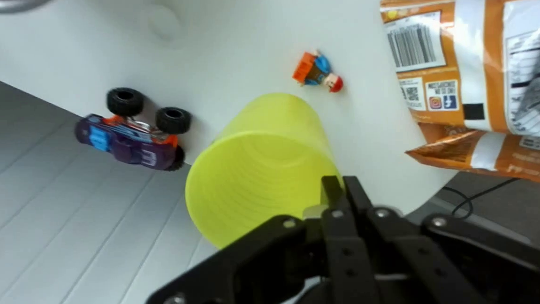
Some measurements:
**Question:** Can you estimate how far the spot at pixel column 298, row 303 is from the small figurine @ column 316, row 72, in inches? No need to be exact. Just the number.
**Answer:** 7

**Question:** Which is at a greater distance from the camera, the spot at pixel column 412, row 46 or the toy truck @ column 134, row 134?
**Answer:** toy truck @ column 134, row 134

**Question:** How far does the spot at pixel column 186, row 249 lie from the point of view of this shot, in inches? No need to be exact. Just the number.
**Answer:** 28

**Question:** Camera-to-small figurine @ column 316, row 72 range, in inches? No need to be exact. Just the number.
**Answer:** 9

**Question:** Depth reading at the orange snack bag @ column 472, row 60, in inches? No need to be exact. Just the number.
**Answer:** 7

**Question:** How far is the spot at pixel column 179, row 203 beyond the spot at pixel column 57, row 262 as seen from the camera, in inches? No need to be exact. Just the number.
**Answer:** 7

**Question:** Let me know the depth of the spot at pixel column 472, row 39. Answer in inches. No need to be exact. Just the number.
**Answer:** 7

**Question:** Let me know the depth of the spot at pixel column 298, row 303. Answer in inches. No need to be exact. Just the number.
**Answer:** 3

